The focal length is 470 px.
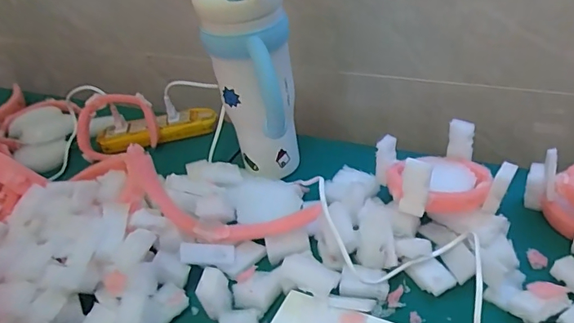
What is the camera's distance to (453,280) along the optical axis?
0.45 metres

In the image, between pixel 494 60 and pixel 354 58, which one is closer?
pixel 494 60

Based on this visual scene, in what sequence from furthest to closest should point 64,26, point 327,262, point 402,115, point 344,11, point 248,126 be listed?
point 64,26
point 402,115
point 344,11
point 248,126
point 327,262

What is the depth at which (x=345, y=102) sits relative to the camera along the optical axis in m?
0.83

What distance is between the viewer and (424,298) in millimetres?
446

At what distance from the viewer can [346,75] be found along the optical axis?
0.79 metres

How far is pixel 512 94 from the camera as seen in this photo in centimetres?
67.8

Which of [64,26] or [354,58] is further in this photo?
[64,26]

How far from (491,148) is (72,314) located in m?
0.63

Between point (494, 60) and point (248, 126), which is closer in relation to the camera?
point (248, 126)

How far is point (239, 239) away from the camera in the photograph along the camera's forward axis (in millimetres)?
528

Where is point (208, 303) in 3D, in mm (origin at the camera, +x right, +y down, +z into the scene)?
(-73, 136, 453)

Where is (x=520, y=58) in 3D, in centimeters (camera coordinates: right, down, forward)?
(33.0, -14.4, 63.6)

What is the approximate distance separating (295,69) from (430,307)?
19.27 inches

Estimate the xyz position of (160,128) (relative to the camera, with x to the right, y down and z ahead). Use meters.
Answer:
(-0.190, -0.050, 0.733)

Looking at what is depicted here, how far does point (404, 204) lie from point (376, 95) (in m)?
0.35

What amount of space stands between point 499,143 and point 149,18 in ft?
2.25

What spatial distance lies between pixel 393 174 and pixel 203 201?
0.22 metres

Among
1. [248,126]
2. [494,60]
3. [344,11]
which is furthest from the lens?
[344,11]

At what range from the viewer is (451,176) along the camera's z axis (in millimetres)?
520

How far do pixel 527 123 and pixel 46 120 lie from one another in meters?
0.78

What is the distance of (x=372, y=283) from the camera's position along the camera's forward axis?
17.97 inches

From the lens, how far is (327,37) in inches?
29.89
